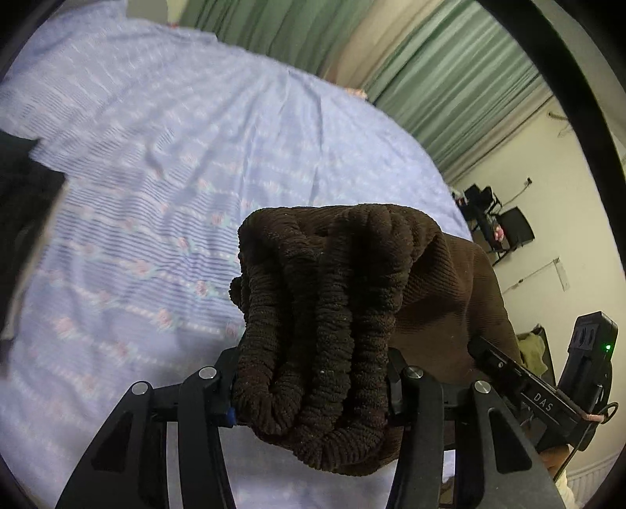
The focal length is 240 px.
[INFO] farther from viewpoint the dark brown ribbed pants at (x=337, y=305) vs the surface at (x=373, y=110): the surface at (x=373, y=110)
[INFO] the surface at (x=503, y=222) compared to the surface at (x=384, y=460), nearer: the surface at (x=384, y=460)
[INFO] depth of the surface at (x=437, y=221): 28.4 inches
